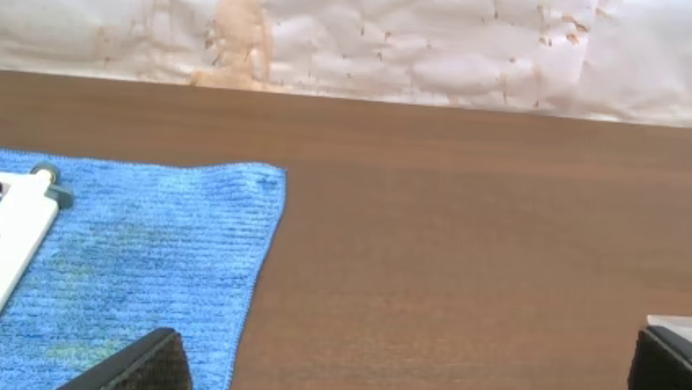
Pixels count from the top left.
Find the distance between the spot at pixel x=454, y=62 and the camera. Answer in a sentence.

It's roughly 59.4 cm from the lens.

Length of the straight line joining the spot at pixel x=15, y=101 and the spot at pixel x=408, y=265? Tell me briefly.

Best guess: 43.8 cm.

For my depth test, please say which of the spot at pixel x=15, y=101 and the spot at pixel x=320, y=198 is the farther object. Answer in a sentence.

I'd go with the spot at pixel x=15, y=101.

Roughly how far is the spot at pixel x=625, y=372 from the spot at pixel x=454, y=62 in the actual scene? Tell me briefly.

Just about 38.9 cm.

